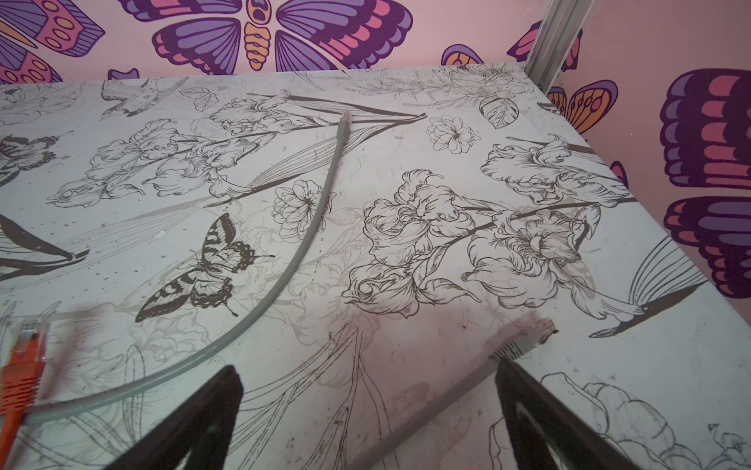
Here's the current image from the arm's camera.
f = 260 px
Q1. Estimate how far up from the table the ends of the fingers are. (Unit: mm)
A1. 66mm

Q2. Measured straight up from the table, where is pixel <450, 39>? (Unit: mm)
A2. 27mm

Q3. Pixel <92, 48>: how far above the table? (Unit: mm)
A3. 32mm

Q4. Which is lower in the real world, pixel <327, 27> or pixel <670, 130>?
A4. pixel <670, 130>

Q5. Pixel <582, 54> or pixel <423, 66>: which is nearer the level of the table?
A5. pixel <423, 66>

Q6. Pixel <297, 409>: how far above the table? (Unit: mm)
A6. 0mm

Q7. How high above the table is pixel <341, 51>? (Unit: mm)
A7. 18mm

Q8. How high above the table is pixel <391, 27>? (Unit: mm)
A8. 42mm

